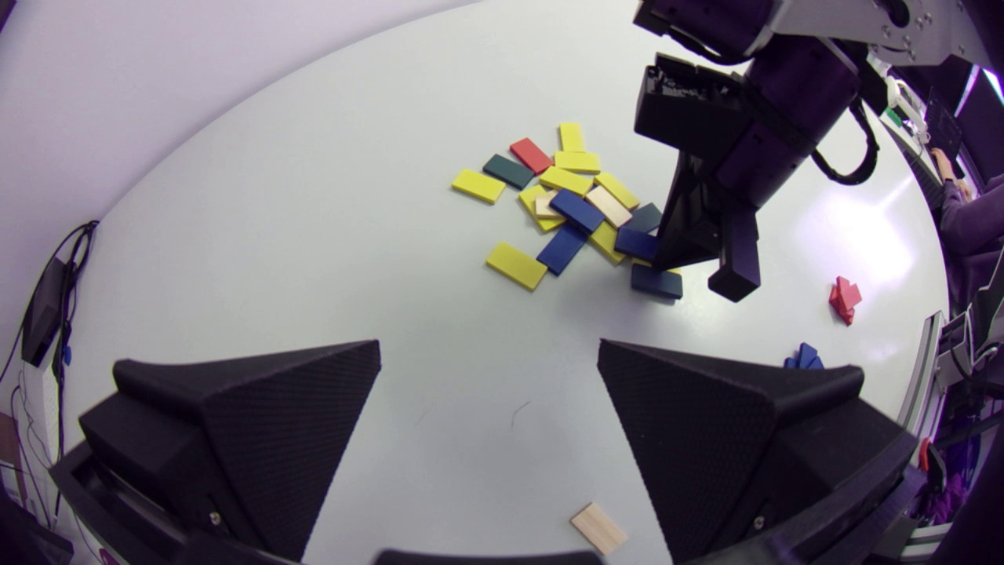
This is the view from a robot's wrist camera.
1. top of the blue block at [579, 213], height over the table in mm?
Its top is 16 millimetres up.
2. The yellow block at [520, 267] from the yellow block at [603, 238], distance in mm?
Somewhere around 71 millimetres.
